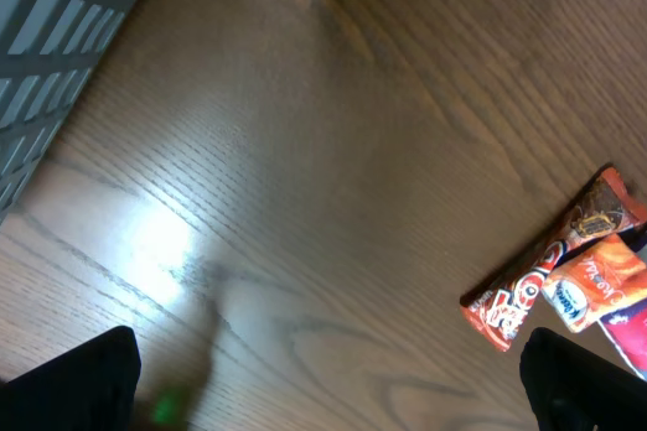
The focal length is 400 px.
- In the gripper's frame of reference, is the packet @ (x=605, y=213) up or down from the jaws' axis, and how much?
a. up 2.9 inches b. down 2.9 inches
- b
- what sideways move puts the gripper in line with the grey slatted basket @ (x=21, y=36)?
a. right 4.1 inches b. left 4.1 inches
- b
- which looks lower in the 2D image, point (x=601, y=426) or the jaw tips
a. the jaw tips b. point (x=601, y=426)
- b
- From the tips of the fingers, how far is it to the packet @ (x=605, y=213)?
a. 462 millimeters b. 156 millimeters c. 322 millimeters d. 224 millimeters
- c
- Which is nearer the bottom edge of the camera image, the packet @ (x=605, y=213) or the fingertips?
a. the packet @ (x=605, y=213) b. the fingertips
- b
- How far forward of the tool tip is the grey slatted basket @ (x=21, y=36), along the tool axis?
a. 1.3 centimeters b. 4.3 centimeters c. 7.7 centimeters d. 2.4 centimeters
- c
